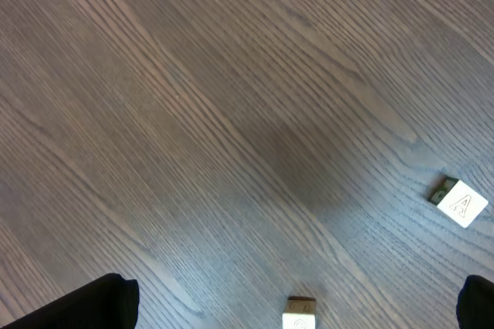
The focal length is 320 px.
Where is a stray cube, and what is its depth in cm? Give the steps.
Pixel: (298, 316)
Endpoints: (282, 321), (314, 322)
Apparent span = √((314 - 282)² + (322 - 321)²) = 32 px
Physical span ≈ 3.0 cm
Depth = focal length × physical span / apparent span = 320 × 3.0 / 32 = 30.0 cm
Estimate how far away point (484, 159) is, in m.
0.290
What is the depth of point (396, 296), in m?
0.314
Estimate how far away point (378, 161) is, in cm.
30.4
